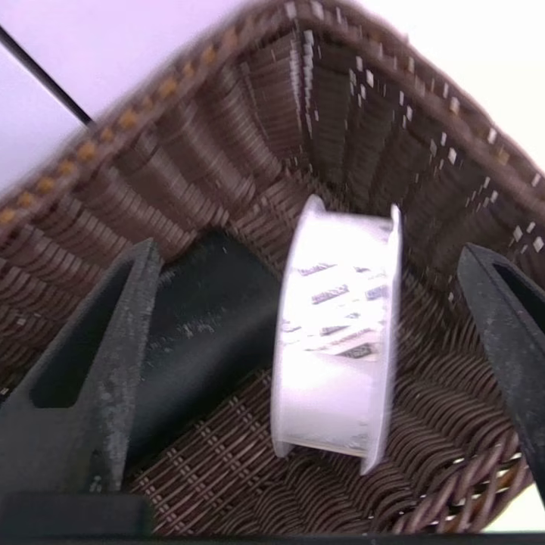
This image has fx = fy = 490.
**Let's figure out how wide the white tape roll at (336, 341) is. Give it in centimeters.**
4.0 cm

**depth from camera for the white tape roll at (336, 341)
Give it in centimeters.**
16.2 cm

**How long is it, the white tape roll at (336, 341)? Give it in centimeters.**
8.7 cm

